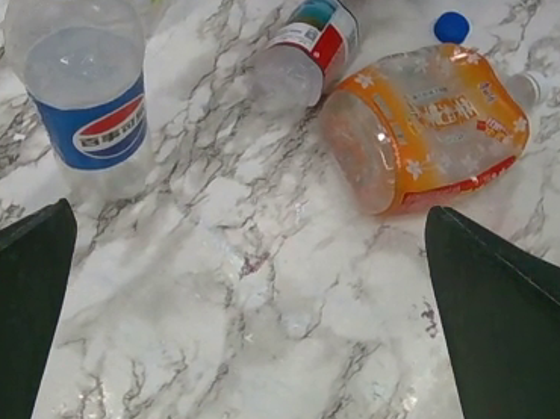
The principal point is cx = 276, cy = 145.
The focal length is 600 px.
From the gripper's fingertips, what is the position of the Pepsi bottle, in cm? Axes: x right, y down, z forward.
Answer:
[-8.1, -6.7, 10.9]
